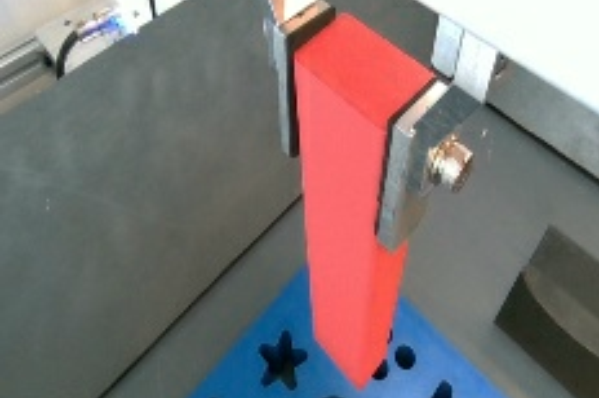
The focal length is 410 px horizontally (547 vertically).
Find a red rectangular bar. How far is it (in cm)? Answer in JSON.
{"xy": [349, 81], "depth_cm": 12.1}
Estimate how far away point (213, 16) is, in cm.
43.9
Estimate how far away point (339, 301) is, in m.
0.189
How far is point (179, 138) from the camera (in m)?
0.425
